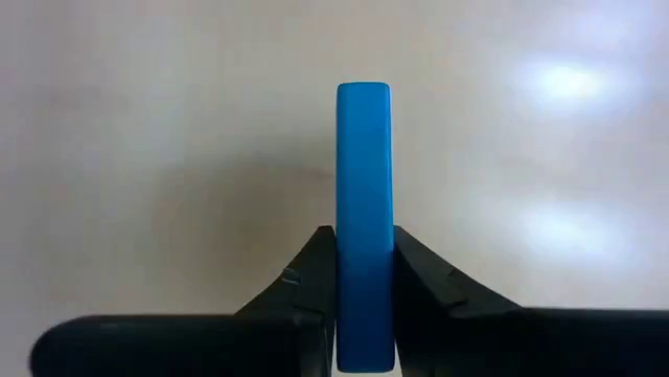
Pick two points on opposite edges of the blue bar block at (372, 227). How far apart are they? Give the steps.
Physical size ≈ 1.4 cm
Edges: (337, 227), (392, 227)
Size in pixels = 392 − 337 = 55 px
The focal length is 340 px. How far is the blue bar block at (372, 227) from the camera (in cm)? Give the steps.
Distance from the camera = focal length × physical size / size in pixels = 340 × 1.4 / 55 = 8.7 cm
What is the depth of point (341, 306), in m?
0.08
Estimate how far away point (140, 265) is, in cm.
11.0
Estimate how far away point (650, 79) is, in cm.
18.7
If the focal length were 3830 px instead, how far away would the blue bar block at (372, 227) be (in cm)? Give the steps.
Distance from the camera = focal length × physical size / size in pixels = 3830 × 1.4 / 55 = 97.5 cm
